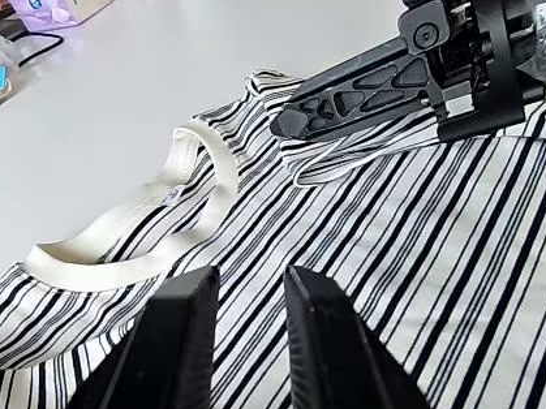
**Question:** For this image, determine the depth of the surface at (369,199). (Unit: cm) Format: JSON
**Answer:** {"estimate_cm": 22.2}

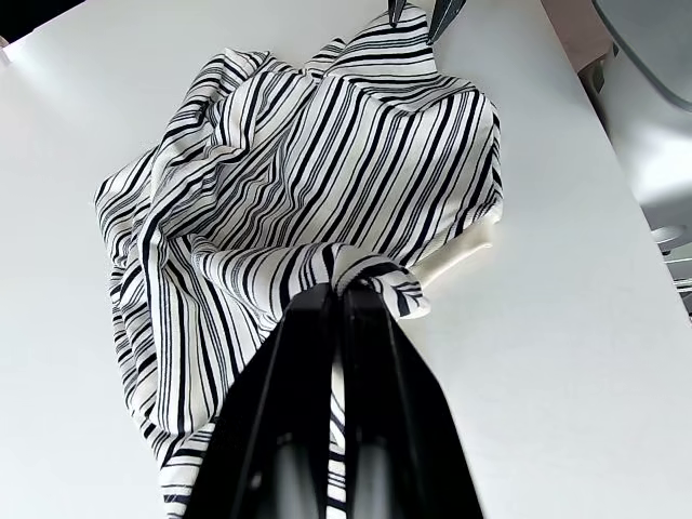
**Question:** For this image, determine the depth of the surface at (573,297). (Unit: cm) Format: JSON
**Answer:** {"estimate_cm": 16.2}

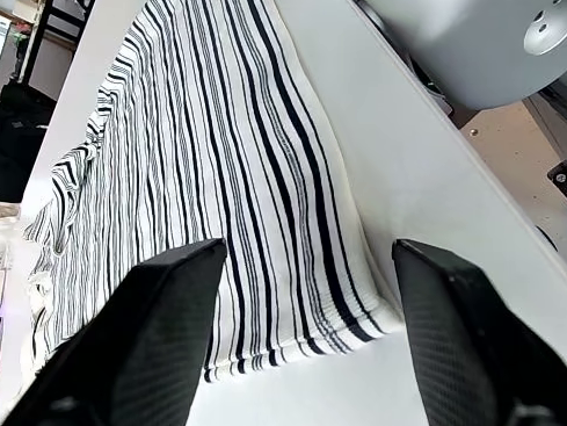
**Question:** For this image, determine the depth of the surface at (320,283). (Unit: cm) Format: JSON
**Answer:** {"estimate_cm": 12.2}

